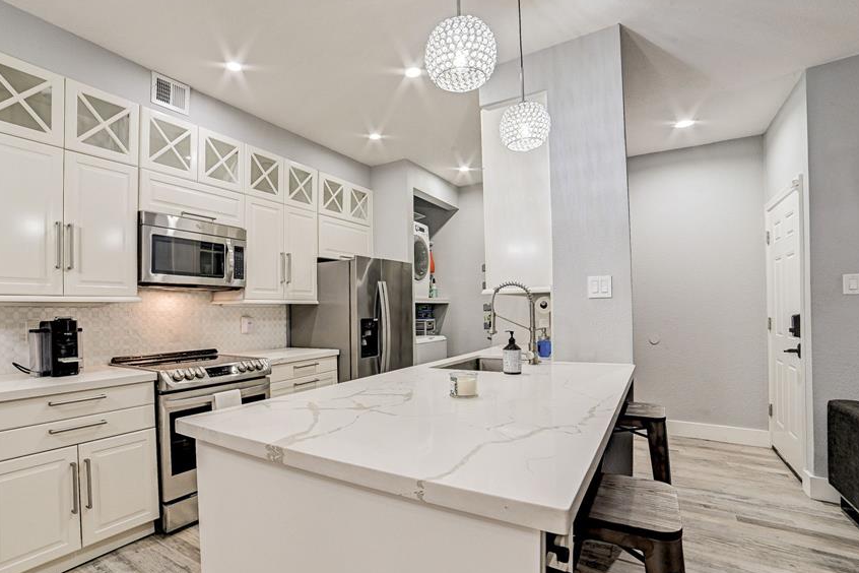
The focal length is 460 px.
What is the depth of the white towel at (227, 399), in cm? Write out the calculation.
Endpoints: (212, 402), (242, 396)
Actual size ≈ 10.1 cm
Size in the image = √((242 - 212)² + (402 - 396)²) = 31 px
Distance from the camera = focal length × actual size / size in the image = 460 × 10.1 / 31 = 149.9 cm
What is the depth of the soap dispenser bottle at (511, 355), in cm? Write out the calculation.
Endpoints: (512, 331), (512, 374)
Actual size ≈ 20.2 cm
Size in the image = 374 - 331 = 43 px
Distance from the camera = focal length × actual size / size in the image = 460 × 20.2 / 43 = 216.1 cm
